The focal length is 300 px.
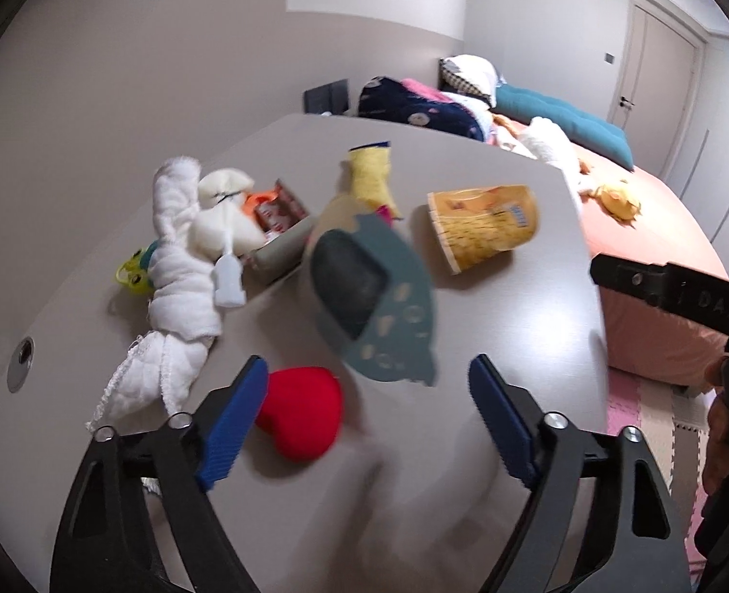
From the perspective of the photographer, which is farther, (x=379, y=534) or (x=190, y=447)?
(x=379, y=534)

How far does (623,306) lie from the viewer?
2.287 feet

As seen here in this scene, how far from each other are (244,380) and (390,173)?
280mm

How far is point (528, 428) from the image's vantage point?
0.07 meters

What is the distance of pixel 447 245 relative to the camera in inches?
7.86

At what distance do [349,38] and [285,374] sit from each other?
2.477 feet

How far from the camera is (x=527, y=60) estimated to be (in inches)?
69.17

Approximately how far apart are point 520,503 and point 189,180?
27.3 cm

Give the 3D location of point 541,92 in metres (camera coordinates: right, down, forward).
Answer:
(1.655, -1.903, 1.920)

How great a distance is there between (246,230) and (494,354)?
0.575ft

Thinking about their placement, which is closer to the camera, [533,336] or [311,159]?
[533,336]

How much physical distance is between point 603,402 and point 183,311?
26.1cm

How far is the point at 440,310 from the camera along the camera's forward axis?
188mm

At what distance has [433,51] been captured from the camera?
3.684 ft

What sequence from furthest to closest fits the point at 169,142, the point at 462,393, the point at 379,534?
the point at 169,142
the point at 462,393
the point at 379,534

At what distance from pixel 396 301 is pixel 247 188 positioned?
5.73 inches

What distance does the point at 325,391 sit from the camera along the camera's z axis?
0.430 feet

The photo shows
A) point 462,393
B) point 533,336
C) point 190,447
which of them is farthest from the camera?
point 533,336

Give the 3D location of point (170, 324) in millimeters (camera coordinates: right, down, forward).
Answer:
(-104, 16, 134)

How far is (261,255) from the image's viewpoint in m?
0.18

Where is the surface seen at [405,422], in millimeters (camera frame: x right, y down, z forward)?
(21, 64, 142)

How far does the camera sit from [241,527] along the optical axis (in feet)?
0.33

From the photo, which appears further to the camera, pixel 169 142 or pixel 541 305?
pixel 169 142
